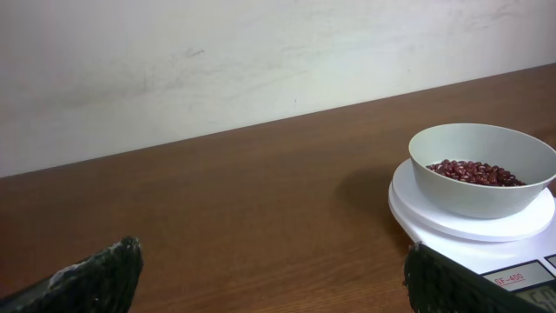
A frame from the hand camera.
The sideways correction needed to align the end effector with the scale at <502, 247> is 0.200 metres right.
Horizontally, the bowl at <493, 144> is offset from the gripper to the right.
The image puts the bowl at <493, 144> at a depth of 0.307 metres.
In the pointing direction, the distance still to close between the jaws and the scale at <502, 247> is 0.117 metres.
